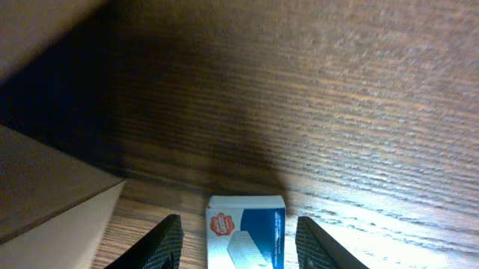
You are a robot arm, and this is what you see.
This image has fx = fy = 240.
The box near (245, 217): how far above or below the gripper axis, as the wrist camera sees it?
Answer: 7 mm up
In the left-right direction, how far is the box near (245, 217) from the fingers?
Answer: 3 mm to the right
